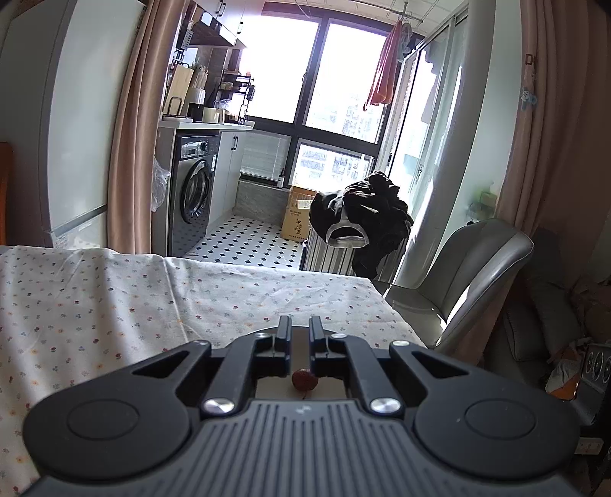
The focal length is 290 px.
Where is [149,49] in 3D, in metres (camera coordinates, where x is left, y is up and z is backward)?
(0.606, 0.816, -0.780)

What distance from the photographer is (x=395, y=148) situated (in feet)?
6.620

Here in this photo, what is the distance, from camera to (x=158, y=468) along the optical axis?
0.120 feet

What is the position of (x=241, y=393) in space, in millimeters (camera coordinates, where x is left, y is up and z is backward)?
(15, -35, -64)

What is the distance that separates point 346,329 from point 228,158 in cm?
217.3

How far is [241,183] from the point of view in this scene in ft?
8.785

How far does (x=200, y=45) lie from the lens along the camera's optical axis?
1721 mm

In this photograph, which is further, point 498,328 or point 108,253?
point 498,328

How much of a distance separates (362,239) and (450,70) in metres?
1.066

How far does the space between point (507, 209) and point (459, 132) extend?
382 mm

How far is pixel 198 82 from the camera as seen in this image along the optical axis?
204.9cm

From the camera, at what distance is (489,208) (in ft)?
3.521

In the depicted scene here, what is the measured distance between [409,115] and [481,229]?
125.5 centimetres

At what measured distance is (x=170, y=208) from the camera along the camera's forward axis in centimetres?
151.3

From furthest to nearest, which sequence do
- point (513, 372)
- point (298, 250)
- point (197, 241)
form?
point (298, 250) > point (197, 241) > point (513, 372)

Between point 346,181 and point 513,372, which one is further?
point 346,181

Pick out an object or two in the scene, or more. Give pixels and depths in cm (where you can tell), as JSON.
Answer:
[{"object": "small red fruit", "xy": [304, 379]}, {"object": "grey chair", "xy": [470, 275], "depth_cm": 96.3}]

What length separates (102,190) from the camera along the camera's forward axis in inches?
35.34
